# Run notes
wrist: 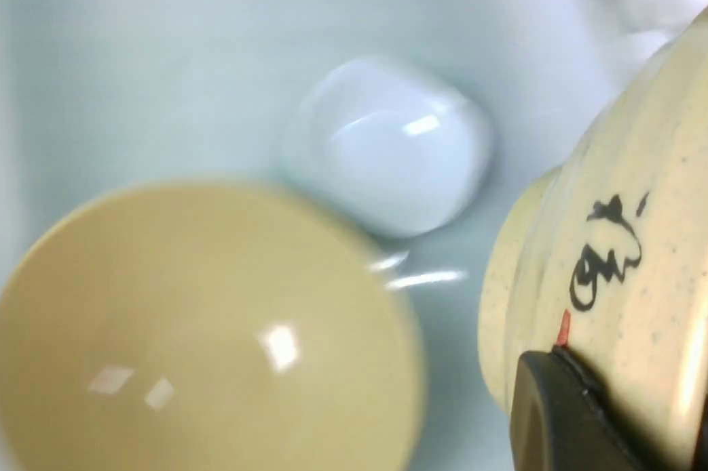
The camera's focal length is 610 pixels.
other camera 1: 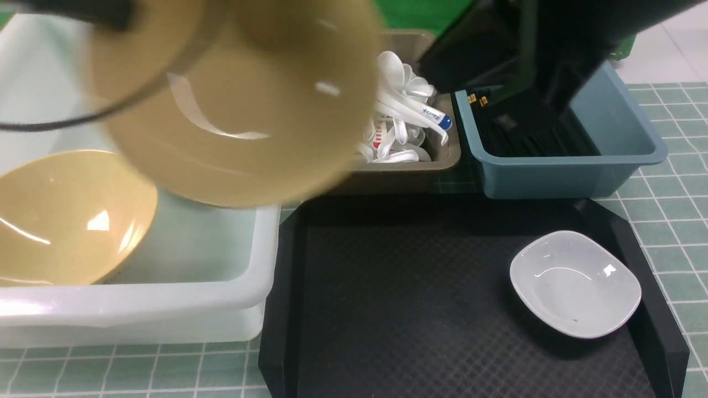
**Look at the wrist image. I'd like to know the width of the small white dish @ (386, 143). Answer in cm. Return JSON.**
{"value_cm": 14.5}

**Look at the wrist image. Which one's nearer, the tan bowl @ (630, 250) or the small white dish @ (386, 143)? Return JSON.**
{"value": "tan bowl"}

